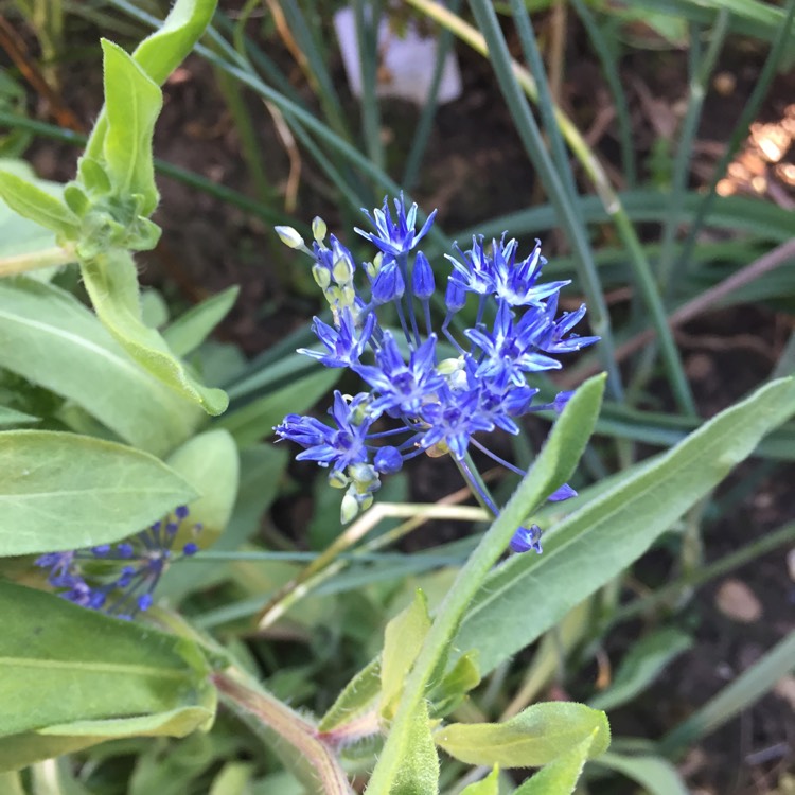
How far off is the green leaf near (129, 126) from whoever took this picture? 0.182 m
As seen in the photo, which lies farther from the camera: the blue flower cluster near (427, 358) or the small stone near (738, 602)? the small stone
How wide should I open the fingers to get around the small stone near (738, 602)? 0.009 m
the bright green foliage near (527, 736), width 0.007 m
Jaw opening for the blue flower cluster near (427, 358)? 0.037 m
